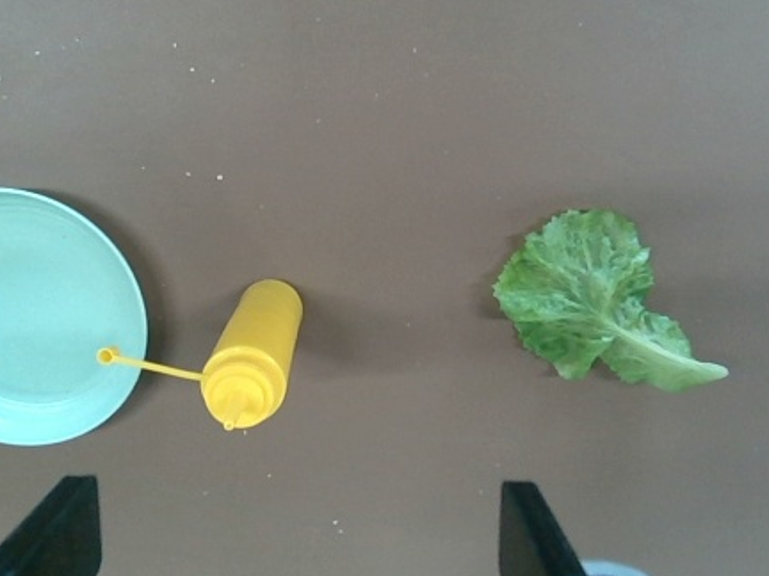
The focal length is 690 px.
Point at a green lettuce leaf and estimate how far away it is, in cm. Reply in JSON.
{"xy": [574, 287], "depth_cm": 49.2}
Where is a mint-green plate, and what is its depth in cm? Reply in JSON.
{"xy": [4, 288], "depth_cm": 51.5}
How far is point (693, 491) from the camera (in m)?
0.547
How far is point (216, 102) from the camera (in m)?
0.484
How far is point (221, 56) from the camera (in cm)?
47.7
